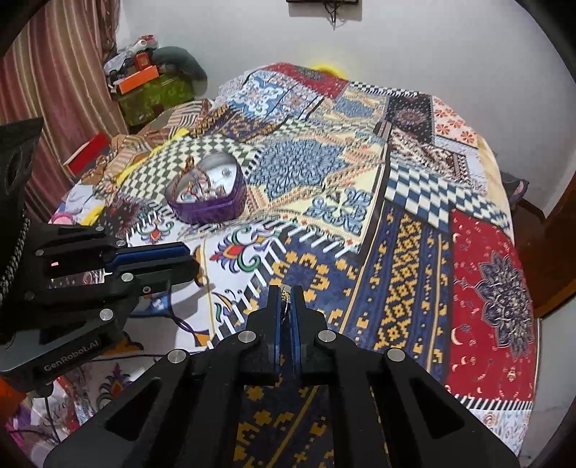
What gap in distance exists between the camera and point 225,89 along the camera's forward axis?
52.7 cm

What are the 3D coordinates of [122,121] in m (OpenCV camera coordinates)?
(-1.245, -0.921, 1.249)

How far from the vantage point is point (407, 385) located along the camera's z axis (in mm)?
48

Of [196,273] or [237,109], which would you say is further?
[237,109]

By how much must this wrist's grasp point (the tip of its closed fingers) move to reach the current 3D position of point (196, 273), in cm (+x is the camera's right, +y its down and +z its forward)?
(-5.6, -1.4, 0.7)

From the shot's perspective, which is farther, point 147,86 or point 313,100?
point 147,86

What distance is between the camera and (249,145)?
33.0cm

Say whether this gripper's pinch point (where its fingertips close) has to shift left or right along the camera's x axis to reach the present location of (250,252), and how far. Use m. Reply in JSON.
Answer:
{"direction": "left", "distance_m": 0.024}

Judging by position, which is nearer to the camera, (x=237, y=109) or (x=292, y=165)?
(x=292, y=165)

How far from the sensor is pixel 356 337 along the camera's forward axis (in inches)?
4.76

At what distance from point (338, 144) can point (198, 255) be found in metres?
0.240

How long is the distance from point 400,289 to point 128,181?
0.435 meters

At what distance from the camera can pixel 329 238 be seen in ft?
0.569

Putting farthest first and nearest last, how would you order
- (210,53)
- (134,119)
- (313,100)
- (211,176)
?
1. (134,119)
2. (210,53)
3. (313,100)
4. (211,176)

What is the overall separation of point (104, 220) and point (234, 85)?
0.484 m

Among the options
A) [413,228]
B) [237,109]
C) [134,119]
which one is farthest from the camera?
[134,119]

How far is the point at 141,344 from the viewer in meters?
0.116

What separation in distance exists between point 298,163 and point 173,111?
1.023 metres

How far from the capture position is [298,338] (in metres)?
0.079

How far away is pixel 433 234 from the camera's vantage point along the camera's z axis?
0.602 ft

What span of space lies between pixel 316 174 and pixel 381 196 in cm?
8.8

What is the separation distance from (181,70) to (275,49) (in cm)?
68.1

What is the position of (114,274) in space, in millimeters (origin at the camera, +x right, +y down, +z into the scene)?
(-93, 20, 98)

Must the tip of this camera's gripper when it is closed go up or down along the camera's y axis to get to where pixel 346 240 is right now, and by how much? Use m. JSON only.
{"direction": "up", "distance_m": 0.035}

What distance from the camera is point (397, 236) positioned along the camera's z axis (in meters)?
0.180

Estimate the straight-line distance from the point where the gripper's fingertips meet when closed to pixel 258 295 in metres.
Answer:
0.024

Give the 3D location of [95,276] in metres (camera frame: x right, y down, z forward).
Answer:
(-0.228, 0.047, 0.200)
